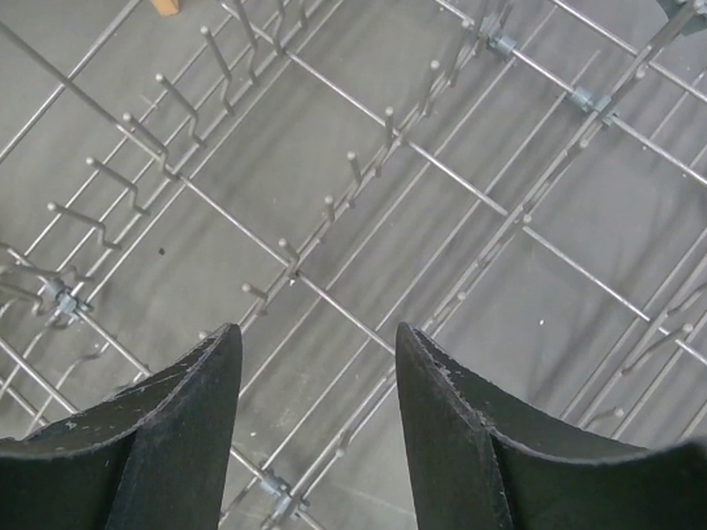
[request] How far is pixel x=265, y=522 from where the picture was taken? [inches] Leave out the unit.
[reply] 12.7
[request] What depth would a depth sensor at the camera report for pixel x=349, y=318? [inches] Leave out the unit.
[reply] 13.4
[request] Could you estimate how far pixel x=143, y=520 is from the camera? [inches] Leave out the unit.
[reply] 2.6
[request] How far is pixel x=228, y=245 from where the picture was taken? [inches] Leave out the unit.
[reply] 14.0
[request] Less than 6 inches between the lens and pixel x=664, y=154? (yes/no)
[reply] No
